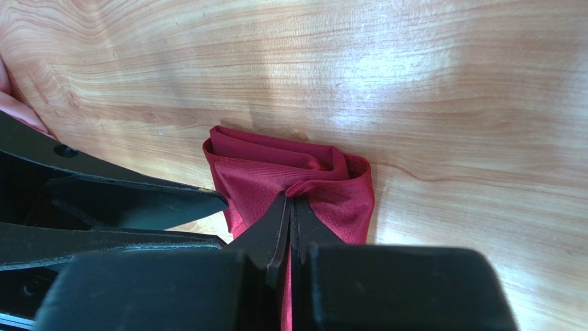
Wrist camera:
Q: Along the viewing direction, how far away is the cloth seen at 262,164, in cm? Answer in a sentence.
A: It's 14.7 cm away.
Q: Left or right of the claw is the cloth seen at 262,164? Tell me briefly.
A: Left, judging by the image.
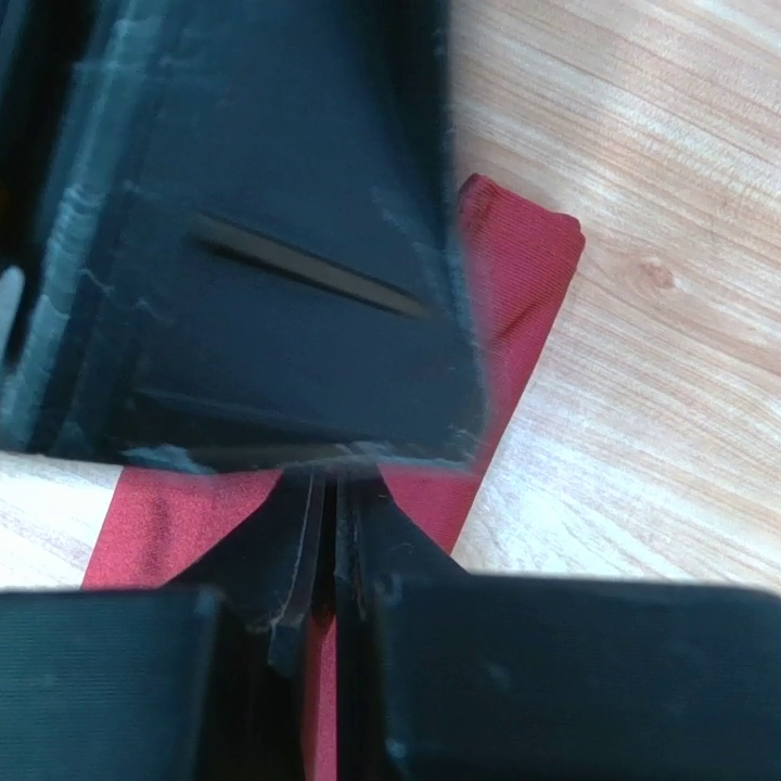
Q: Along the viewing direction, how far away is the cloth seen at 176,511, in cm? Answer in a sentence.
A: It's 18.9 cm away.
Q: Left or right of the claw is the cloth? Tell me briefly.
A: Left, judging by the image.
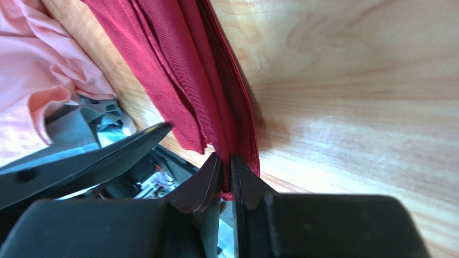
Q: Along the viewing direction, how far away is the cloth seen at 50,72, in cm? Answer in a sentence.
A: It's 42.6 cm away.
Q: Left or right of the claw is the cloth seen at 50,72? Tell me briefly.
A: Left, judging by the image.
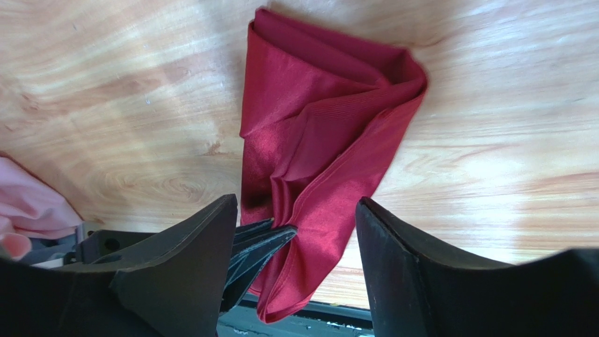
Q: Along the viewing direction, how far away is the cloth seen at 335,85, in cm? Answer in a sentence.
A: It's 15.7 cm away.
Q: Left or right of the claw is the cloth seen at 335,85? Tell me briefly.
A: Right, judging by the image.
